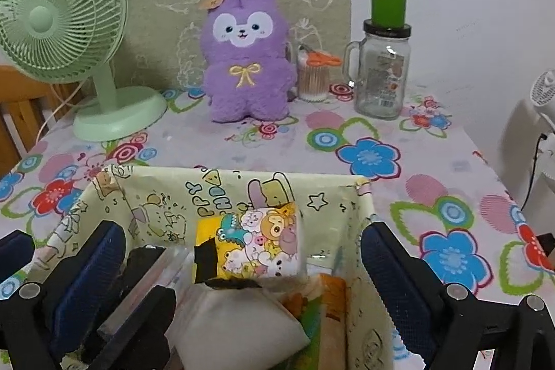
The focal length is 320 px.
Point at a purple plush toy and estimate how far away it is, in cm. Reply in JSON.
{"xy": [247, 54], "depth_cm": 43.5}
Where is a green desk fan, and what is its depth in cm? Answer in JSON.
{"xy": [60, 24], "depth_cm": 32.1}
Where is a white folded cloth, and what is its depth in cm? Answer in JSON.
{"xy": [239, 336], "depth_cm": 14.7}
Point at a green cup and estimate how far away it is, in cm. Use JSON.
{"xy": [388, 7], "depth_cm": 36.4}
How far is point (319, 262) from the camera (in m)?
0.230
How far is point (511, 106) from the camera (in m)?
0.537
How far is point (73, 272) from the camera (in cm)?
7.6
